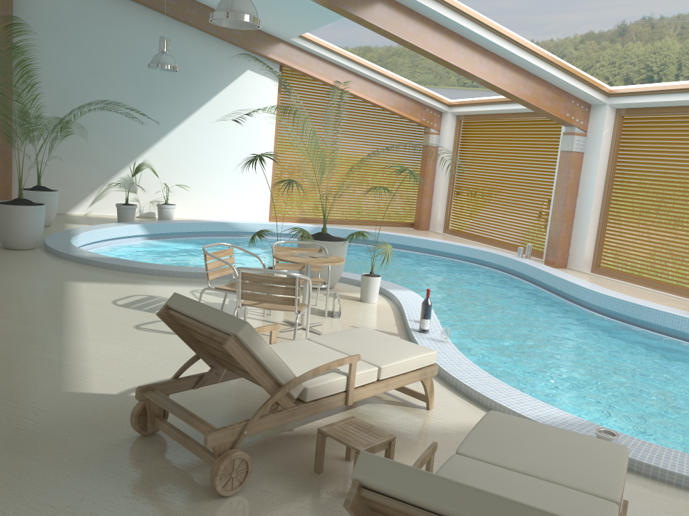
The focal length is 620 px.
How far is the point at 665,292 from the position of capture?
33.2 ft

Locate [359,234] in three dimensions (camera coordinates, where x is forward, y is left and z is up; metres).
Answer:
(7.71, -0.19, 0.30)

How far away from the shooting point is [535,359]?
263 inches

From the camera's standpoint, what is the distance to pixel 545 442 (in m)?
2.97

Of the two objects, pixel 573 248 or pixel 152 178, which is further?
pixel 152 178

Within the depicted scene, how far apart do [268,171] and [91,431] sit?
11344 millimetres

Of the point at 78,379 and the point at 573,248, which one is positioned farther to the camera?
the point at 573,248

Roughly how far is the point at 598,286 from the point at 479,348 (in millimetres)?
3716

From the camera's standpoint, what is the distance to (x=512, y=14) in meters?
19.6

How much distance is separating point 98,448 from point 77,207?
10.7 m

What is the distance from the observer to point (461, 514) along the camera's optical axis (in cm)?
162

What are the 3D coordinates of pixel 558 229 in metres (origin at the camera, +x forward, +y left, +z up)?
(11.60, -4.02, 0.54)

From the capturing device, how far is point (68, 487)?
9.91ft

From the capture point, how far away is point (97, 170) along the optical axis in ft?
42.7

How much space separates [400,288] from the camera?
8.09 m

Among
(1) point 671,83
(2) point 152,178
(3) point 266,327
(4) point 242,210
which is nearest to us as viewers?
(3) point 266,327

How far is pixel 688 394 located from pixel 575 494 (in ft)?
13.9

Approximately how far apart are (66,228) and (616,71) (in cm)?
1539

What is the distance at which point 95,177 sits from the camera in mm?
13028

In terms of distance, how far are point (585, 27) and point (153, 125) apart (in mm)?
13068

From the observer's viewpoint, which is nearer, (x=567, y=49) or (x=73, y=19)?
(x=73, y=19)

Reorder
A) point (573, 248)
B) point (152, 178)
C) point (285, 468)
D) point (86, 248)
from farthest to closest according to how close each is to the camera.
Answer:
point (152, 178), point (573, 248), point (86, 248), point (285, 468)

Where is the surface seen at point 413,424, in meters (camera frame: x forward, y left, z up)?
(4.11, -0.46, -1.11)
